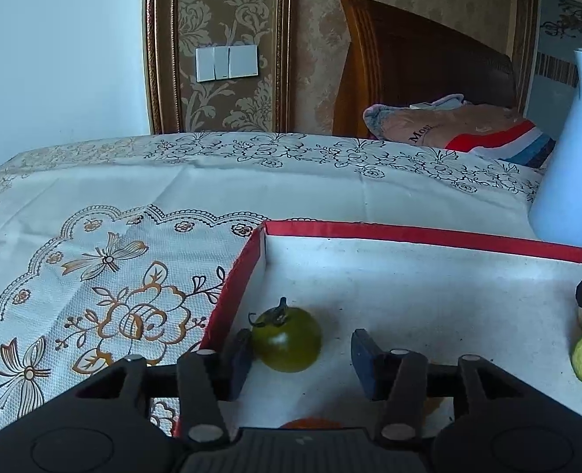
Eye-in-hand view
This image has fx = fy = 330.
**Please tell me whether the red-rimmed tray near (437, 235) or the glossy green tomato near (287, 338) is farther from the camera. Reply in plain English.**
Of the red-rimmed tray near (437, 235) and the glossy green tomato near (287, 338), the one with the larger depth is the red-rimmed tray.

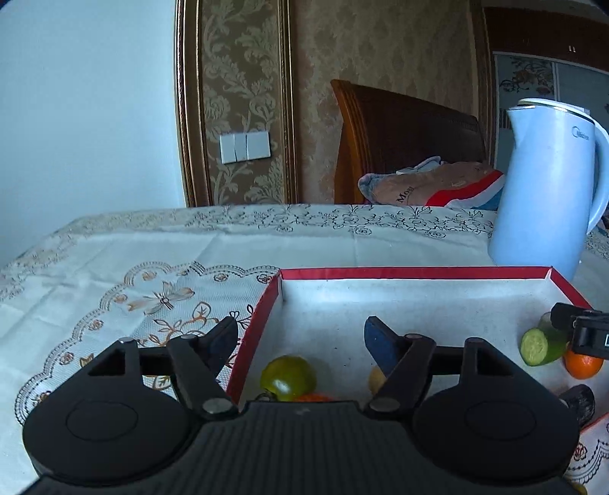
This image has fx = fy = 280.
**Please tell me whether the patterned tablecloth near (114, 282) or the surface at (341, 384) is farther from the camera. Reply in plain English.**
Of the patterned tablecloth near (114, 282) and the surface at (341, 384), the one with the larger depth is the patterned tablecloth near (114, 282).

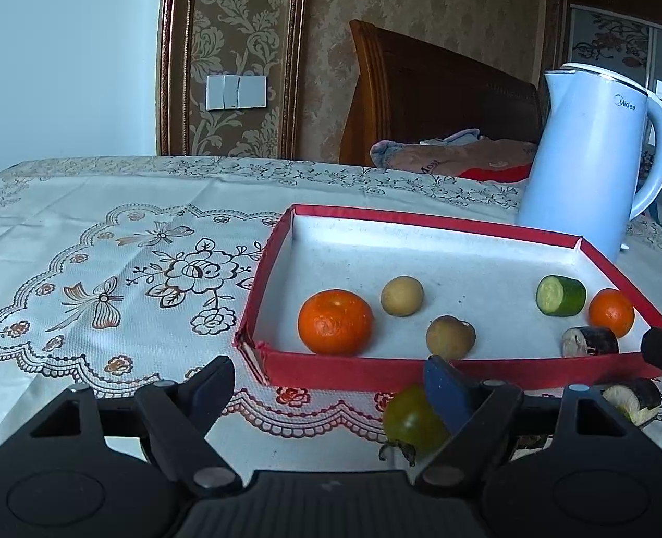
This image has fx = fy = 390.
**Please tell me whether the red tray near (351, 371) or the green tomato-like fruit near (412, 423) is farther from the camera. Reply in plain English.**
Of the red tray near (351, 371) and the green tomato-like fruit near (412, 423), the one with the larger depth is the red tray.

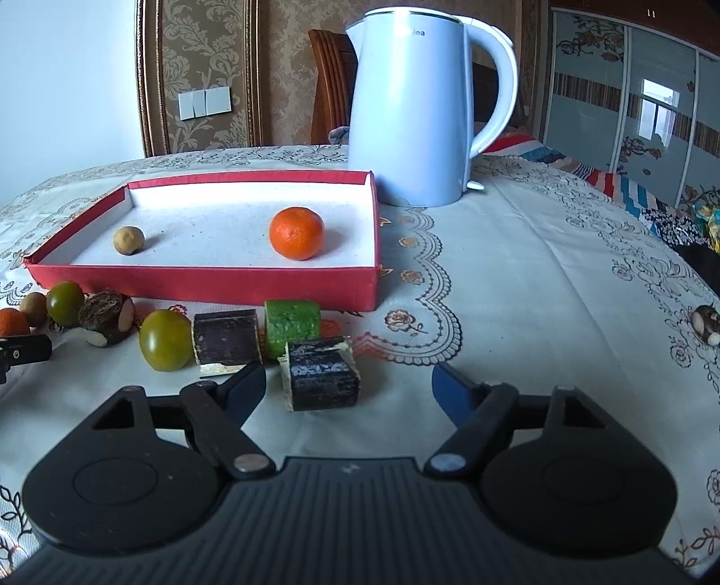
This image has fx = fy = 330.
**Please tell me whether the small tan fruit near (128, 240) or the brown block near (227, 338) is farther from the camera. Reply in plain English.**
Of the small tan fruit near (128, 240) and the brown block near (227, 338), the one with the larger depth is the small tan fruit.

